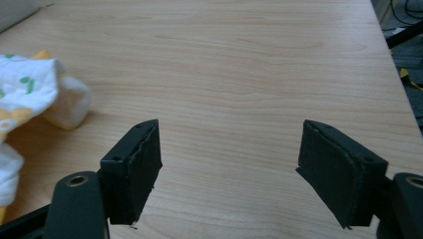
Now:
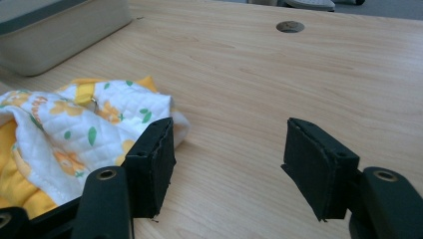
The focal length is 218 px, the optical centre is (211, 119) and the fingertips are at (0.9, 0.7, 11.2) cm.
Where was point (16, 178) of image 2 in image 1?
out of view
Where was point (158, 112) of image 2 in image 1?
[41, 78]
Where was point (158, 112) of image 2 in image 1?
[41, 77]
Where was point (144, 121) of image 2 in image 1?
[28, 92]
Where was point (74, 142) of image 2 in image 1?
out of view
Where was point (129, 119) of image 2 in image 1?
[11, 93]
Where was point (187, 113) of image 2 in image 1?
[99, 85]
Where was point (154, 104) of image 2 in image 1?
[35, 69]
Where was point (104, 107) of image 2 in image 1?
out of view
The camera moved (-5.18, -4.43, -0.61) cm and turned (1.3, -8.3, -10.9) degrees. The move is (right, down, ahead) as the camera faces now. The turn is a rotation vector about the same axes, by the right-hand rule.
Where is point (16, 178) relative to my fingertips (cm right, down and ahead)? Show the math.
Match in image 1: out of view, so can't triangulate
Depth: about 16.6 cm
Right of the camera: about -15.0 cm
Down from the camera: about 4.6 cm
Offset = (right, down, depth) - fingertips = (-15.0, 4.6, 16.6) - (0.9, 0.7, 11.2) = (-15.9, 3.9, 5.4) cm
Between the fingers? no
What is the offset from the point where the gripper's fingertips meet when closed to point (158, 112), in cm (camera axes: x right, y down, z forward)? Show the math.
Match in image 1: (41, 78)
Lens distortion: small
Without the rotation = (41, 78) rotated by (-1.3, 8.3, 10.9) degrees = (96, 61)
Shift in x = 96 - 158 = -62 px
Pixels from centre = 96 - 211 = -115 px
Depth = (focal length * move right - pixels from centre * move ahead) / shift = (218 * (-5.18) - (-115) * (-0.61)) / (-62) = (-1129.24 - 70.15) / (-62) = -1199.39 / (-62) = 19.3 cm
Right of the camera = (x - centre x) * depth / focal length = (158 - 211) * 19.3 / 218 = -4.7 cm
Down from the camera = (y - centre y) * depth / focal length = (112 - 119) * 19.3 / 218 = -0.6 cm
Offset = (right, down, depth) - fingertips = (-4.7, -0.6, 19.3) - (0.9, 0.7, 11.2) = (-5.6, -1.3, 8.1) cm
Between the fingers? no
